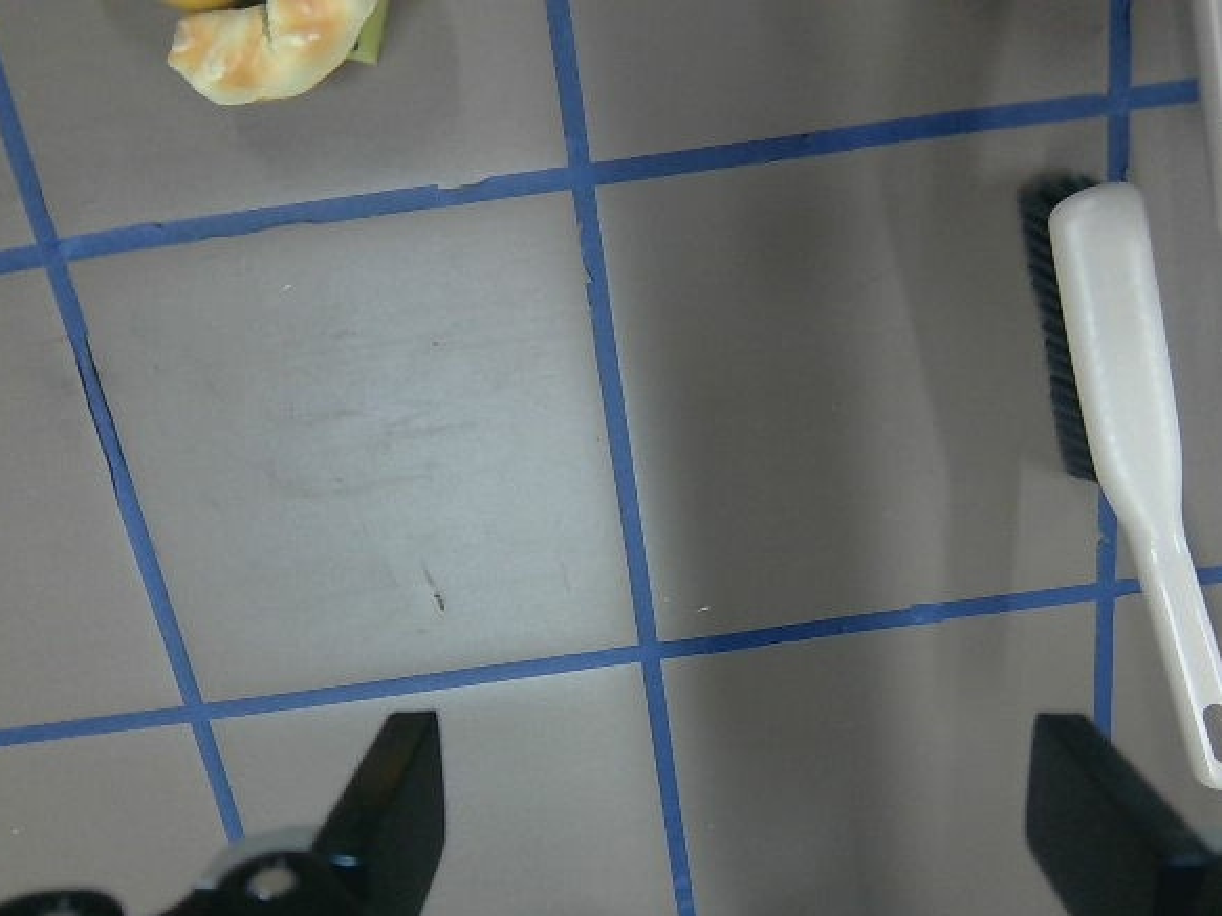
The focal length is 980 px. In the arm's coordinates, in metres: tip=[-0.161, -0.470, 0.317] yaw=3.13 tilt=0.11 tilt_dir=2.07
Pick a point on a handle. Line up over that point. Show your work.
Handle: at (1189, 655)
Spot straight below the gripper: (666, 379)
Error right in the picture ≈ 0.228 m
Error up in the picture ≈ -0.117 m
Picture right, in the arm's axes = (cos(yaw), sin(yaw)) = (cos(3.13), sin(3.13)) = (-1.000, 0.012)
Picture up, in the arm's axes = (-sin(yaw), cos(yaw)) = (-0.012, -1.000)
Move = error right * picture right + error up * picture up = 0.228 * (-1.000, 0.012) + (-0.117) * (-0.012, -1.000) = (-0.227, 0.120) m
New position = tip + move = (-0.161, -0.470) + (-0.227, 0.120) = (-0.388, -0.350) m
Length of the move = sqrt((-0.227)^2 + 0.120^2) = 0.257 m
Lined up before moving (within 0.02 m)? 0.257 >= 0.02, so no
